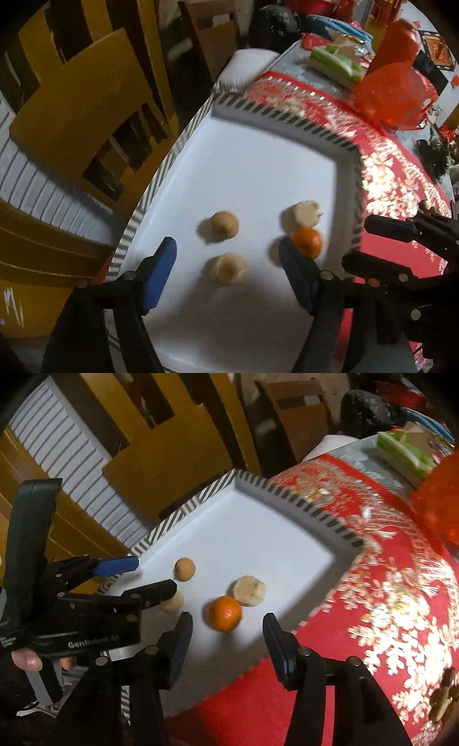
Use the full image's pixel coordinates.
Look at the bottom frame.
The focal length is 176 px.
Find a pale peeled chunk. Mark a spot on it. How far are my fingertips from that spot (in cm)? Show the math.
Where the fingertips would meet: pixel (227, 618), depth ≈ 12.9 cm
Pale peeled chunk: pixel (248, 590), depth ≈ 17.1 cm
Forward = object depth - fingertip depth = 17.1 - 12.9 = 4.2 cm
Right of the fingertips ≈ 2.1 cm
Down from the fingertips ≈ -1.6 cm
Straight-line distance = √(forward² + right² + down²) = √(4.2² + 2.1² + (-1.6)²) = 5.0 cm
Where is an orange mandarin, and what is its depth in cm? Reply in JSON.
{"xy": [225, 614], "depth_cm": 15.6}
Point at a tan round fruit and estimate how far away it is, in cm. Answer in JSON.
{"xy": [185, 569], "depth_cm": 20.8}
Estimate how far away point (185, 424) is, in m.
0.408
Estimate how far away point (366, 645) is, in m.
0.123
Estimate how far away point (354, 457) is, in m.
0.245
